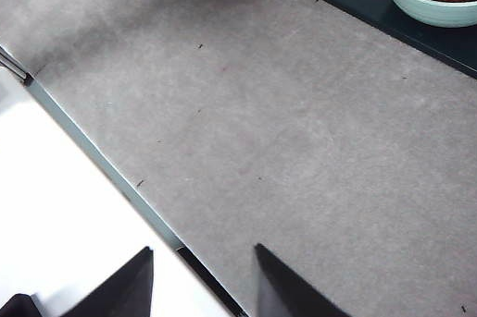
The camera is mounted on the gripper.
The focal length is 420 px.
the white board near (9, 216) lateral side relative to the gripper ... Left.
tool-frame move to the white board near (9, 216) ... Left: 0.20 m / down: 0.14 m / forward: 0.28 m.
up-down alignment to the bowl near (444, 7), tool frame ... Up: 0.07 m.
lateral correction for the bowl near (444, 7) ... Right.
